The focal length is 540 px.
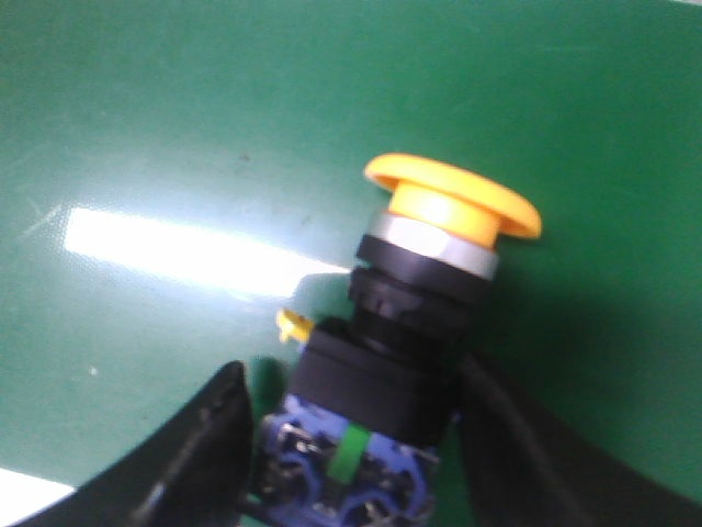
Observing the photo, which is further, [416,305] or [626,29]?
[626,29]

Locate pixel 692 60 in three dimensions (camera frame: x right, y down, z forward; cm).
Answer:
(8.9, -4.9, 14.0)

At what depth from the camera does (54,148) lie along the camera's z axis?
0.480 ft

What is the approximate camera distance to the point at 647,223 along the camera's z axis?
0.137 metres

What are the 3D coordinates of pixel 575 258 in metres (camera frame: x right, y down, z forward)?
(0.057, 0.002, 0.137)

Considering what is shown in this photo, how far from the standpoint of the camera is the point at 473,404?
10.2cm

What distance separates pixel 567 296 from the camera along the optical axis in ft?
0.446

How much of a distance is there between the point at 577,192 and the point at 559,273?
0.021 m

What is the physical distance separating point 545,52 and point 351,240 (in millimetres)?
70

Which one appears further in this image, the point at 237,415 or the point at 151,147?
the point at 151,147

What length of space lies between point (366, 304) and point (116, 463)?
5.1 centimetres

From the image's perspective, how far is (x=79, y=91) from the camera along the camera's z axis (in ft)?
0.484

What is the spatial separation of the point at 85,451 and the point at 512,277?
4.61 inches

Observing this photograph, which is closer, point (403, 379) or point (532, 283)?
point (403, 379)

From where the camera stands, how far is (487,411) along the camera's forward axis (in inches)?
3.68

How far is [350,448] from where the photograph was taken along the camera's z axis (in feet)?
0.332

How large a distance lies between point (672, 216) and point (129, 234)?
5.47 inches

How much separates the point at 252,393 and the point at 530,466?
3.14 inches

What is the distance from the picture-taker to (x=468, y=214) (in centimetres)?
10.7

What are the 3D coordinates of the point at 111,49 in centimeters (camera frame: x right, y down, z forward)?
(-6.4, -5.4, 14.8)

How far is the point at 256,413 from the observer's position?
0.447 feet
